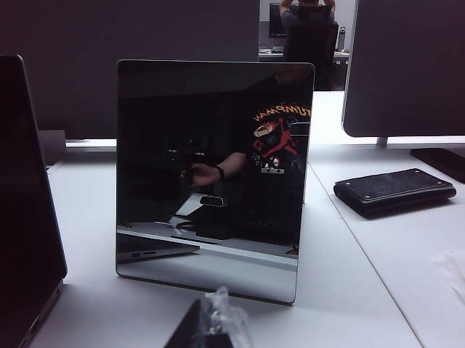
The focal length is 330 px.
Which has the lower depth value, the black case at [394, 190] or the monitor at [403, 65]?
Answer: black case
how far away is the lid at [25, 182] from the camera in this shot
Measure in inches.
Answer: 11.5
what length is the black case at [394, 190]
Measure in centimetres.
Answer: 17.8
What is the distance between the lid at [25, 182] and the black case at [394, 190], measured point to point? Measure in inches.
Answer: 18.6
